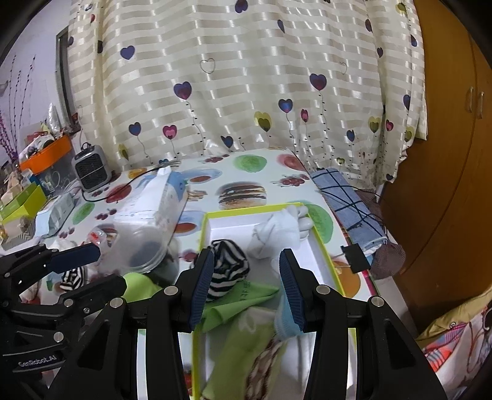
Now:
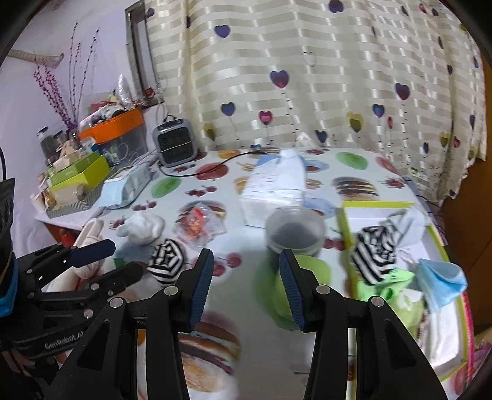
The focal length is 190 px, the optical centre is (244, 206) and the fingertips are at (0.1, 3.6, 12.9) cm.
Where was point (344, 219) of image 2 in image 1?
[205, 232]
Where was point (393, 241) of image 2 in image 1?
[239, 254]
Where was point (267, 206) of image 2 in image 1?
[132, 227]
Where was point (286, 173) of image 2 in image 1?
[146, 195]
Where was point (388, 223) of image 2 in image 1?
[253, 231]
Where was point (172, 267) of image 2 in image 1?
[75, 284]
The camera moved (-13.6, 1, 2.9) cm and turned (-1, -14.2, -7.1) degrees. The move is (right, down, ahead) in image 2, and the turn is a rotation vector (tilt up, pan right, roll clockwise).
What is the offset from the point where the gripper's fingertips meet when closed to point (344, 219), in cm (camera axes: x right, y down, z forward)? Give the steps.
Match in image 1: (205, 232)
Lens distortion: too large to triangulate
Depth ≈ 24.5 cm
Right of the camera ≈ 14.4 cm
Down from the camera ≈ 1.9 cm
Offset = (right, down, depth) - fingertips = (14.4, 1.9, 24.5) - (0.1, 3.6, 12.9) = (14.3, -1.7, 11.6) cm
Between the fingers? no
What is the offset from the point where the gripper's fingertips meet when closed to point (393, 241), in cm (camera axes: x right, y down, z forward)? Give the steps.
Match in image 1: (239, 254)
Lens distortion: too large to triangulate
Depth ≈ 17.0 cm
Right of the camera ≈ 17.6 cm
Down from the camera ≈ 4.1 cm
Offset = (right, down, depth) - fingertips = (17.6, 4.1, 17.0) - (0.1, 3.6, 12.9) = (17.5, 0.5, 4.1) cm
Between the fingers? no
